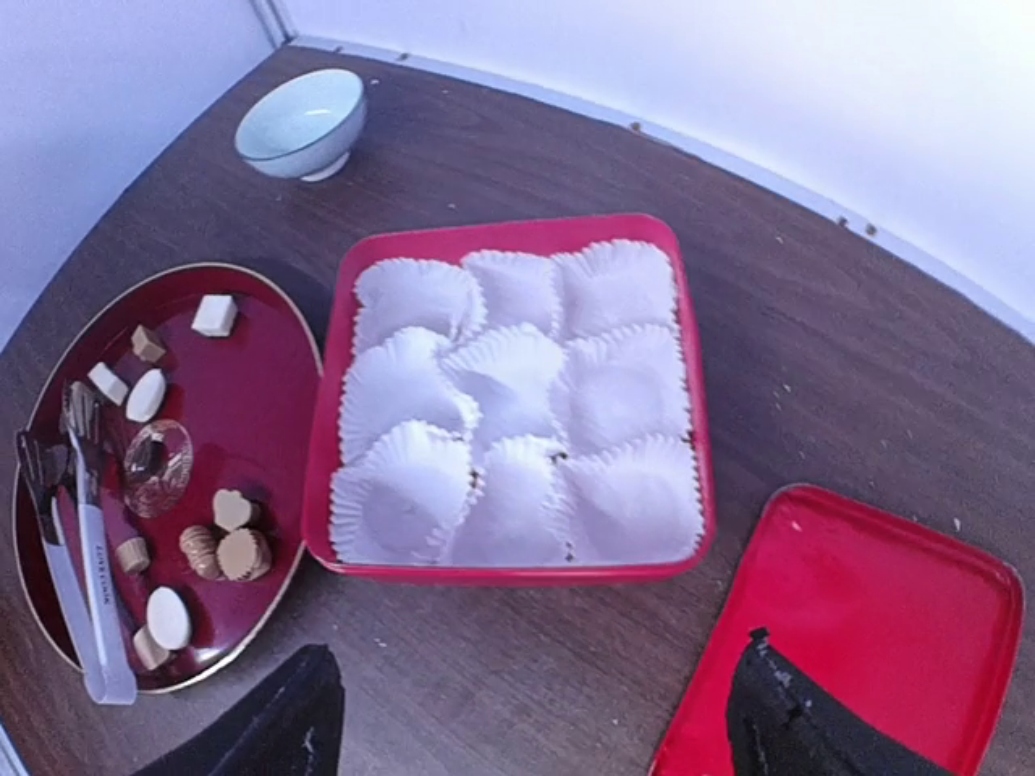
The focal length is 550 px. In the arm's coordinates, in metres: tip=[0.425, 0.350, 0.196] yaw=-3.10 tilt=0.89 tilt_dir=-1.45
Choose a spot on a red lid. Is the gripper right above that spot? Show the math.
Red lid: at (893, 613)
Going straight down, the gripper lands at: (572, 654)
Offset right in the image ≈ 0.175 m
Offset up in the image ≈ -0.001 m
Image right, in the arm's axes = (cos(yaw), sin(yaw)) = (cos(-3.10), sin(-3.10)) = (-0.999, -0.042)
Image up, in the arm's axes = (-sin(yaw), cos(yaw)) = (0.042, -0.999)
Move = offset right × image right + offset up × image up = 0.175 × (-0.999, -0.042) + (-0.001) × (0.042, -0.999) = (-0.175, -0.006) m
New position = tip + move = (0.425, 0.350) + (-0.175, -0.006) = (0.250, 0.344) m
Distance to move = √((-0.175)² + (-0.006)²) = 0.175 m
Lined up (within 0.02 m)? 0.175 ≥ 0.02, so no
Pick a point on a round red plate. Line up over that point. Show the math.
Round red plate: at (243, 388)
Going straight down, the gripper lands at: (572, 654)
Offset right in the image ≈ -0.208 m
Offset up in the image ≈ 0.156 m
Image right, in the arm's axes = (cos(yaw), sin(yaw)) = (cos(-3.10), sin(-3.10)) = (-0.999, -0.042)
Image up, in the arm's axes = (-sin(yaw), cos(yaw)) = (0.042, -0.999)
Move = offset right × image right + offset up × image up = -0.208 × (-0.999, -0.042) + 0.156 × (0.042, -0.999) = (0.214, -0.147) m
New position = tip + move = (0.425, 0.350) + (0.214, -0.147) = (0.639, 0.203) m
Distance to move = √(0.214² + (-0.147)²) = 0.260 m
Lined up to begin with (within 0.02 m)? 0.260 ≥ 0.02, so no
